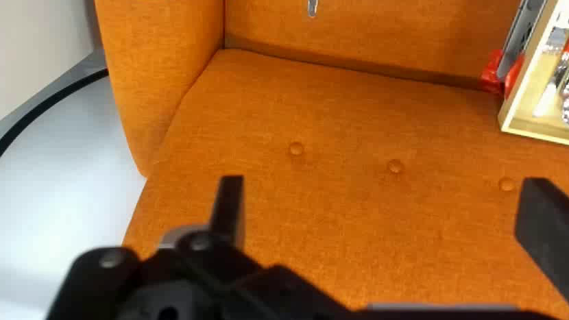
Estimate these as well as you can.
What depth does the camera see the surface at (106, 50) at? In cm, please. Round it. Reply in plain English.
The surface at (106, 50) is at a depth of 100 cm.
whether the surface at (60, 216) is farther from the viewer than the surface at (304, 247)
Yes
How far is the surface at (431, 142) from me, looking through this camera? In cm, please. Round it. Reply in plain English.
From where the picture was taken, the surface at (431, 142) is about 88 cm away.
